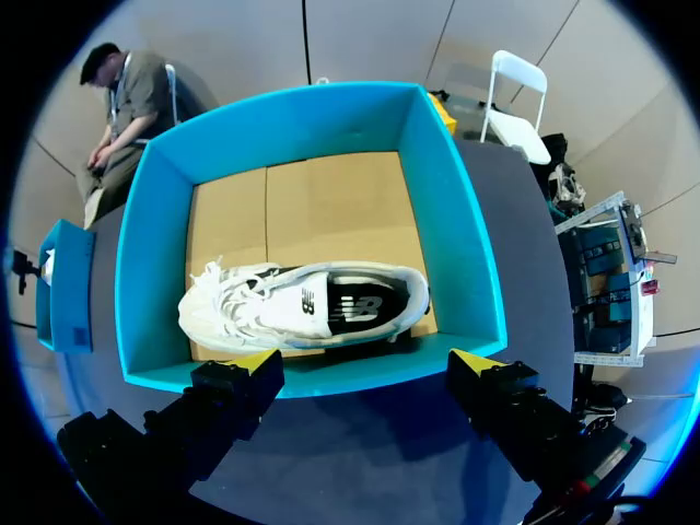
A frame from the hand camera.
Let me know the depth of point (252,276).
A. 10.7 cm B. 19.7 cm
B. 19.7 cm
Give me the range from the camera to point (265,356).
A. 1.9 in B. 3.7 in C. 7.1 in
B. 3.7 in
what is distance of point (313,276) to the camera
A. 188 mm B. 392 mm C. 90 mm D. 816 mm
A. 188 mm
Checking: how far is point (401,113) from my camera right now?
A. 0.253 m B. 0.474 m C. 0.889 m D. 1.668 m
A. 0.253 m
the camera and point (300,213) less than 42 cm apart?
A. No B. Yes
B. Yes
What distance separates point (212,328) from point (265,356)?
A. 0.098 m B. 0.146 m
B. 0.146 m
